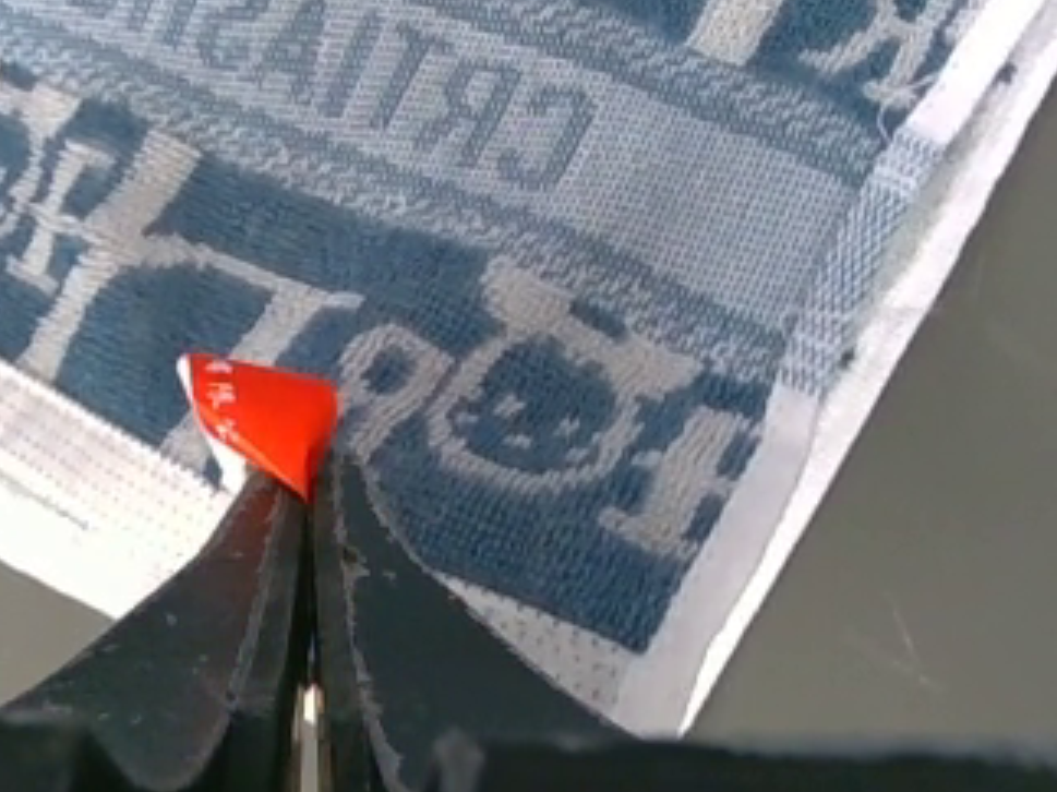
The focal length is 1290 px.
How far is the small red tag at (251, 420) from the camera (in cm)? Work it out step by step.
Real span ≈ 1.6 cm
Endpoints: (187, 400), (327, 445)
Apparent span = √((327 - 187)² + (445 - 400)²) = 147 px
Distance = focal length × real span / apparent span = 1290 × 1.6 / 147 = 14.0 cm
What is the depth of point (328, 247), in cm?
20.6
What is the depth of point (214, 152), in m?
0.208
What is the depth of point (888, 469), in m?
0.202
